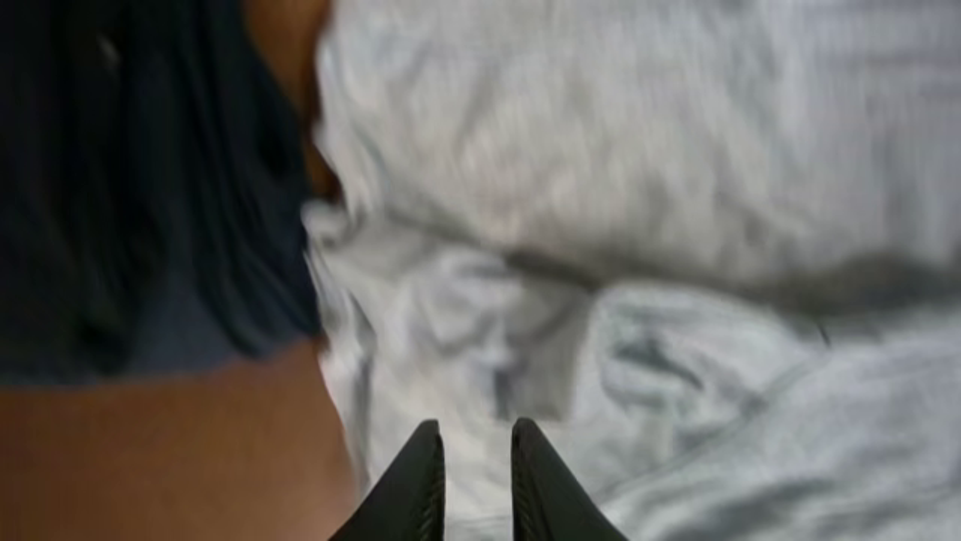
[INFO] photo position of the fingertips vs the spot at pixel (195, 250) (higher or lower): lower
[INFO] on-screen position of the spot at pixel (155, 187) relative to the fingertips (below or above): above
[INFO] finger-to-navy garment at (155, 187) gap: 18.4cm
